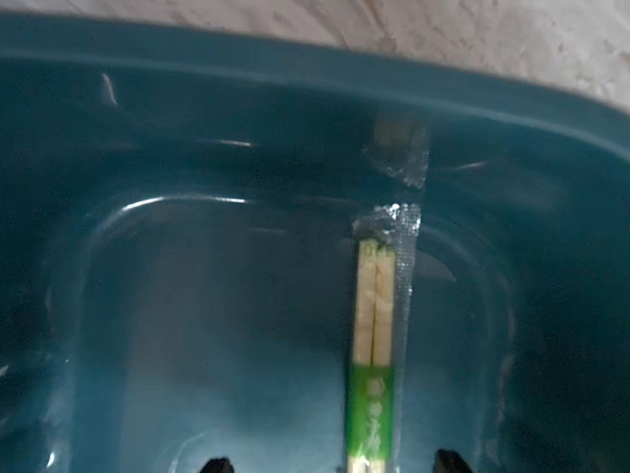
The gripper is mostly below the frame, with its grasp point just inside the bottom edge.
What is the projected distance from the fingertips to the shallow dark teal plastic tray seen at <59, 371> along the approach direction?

2.7 cm

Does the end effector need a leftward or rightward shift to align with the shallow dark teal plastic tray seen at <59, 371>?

Left

